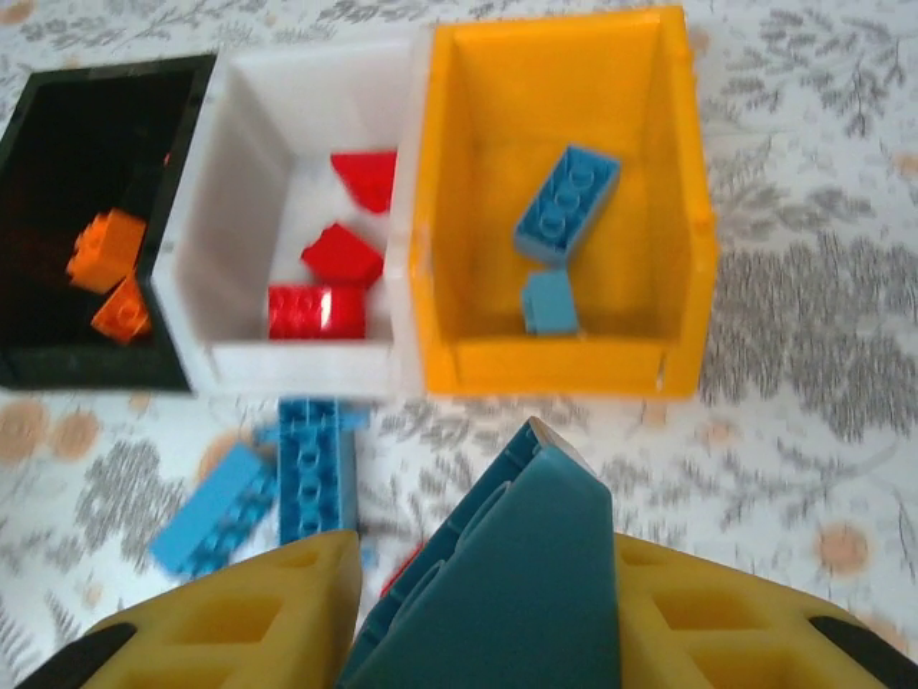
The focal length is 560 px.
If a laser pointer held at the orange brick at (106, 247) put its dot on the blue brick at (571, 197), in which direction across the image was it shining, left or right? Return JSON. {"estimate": "right"}
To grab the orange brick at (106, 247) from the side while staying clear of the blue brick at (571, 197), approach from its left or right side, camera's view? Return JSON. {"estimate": "left"}
